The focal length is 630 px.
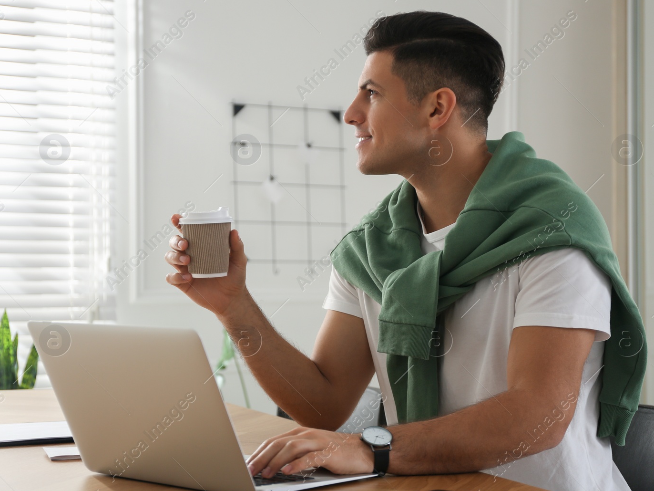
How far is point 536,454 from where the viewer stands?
3.92 ft

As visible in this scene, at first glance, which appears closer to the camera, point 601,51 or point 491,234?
point 491,234

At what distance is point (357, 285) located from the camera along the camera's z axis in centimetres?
151

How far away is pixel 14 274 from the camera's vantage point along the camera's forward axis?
2.68m

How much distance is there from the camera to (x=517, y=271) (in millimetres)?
1258

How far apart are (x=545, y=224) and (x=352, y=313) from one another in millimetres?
541

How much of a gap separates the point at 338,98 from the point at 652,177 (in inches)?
60.4

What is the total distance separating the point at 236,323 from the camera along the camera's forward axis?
140 centimetres

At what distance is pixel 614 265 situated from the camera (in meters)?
1.21

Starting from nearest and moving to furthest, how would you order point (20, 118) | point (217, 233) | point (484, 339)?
point (217, 233) → point (484, 339) → point (20, 118)

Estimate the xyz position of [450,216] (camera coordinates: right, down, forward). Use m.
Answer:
(0.30, -0.07, 1.51)

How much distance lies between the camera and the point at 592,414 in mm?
1262

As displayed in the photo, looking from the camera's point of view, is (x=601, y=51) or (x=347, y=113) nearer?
(x=347, y=113)

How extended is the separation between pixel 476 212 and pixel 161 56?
2004 millimetres

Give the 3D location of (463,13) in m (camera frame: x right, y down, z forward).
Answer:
(0.71, -1.21, 3.28)

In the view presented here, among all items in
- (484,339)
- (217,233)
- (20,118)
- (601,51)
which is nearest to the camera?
(217,233)

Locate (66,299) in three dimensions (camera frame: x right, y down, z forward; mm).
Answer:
(-1115, 231, 2727)

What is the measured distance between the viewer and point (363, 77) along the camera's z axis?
62.3 inches

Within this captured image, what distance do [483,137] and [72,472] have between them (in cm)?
116

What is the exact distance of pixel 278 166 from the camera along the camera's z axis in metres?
2.96

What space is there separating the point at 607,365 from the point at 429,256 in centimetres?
41

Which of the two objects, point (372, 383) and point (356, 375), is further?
point (372, 383)

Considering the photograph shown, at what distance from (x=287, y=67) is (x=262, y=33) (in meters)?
0.19
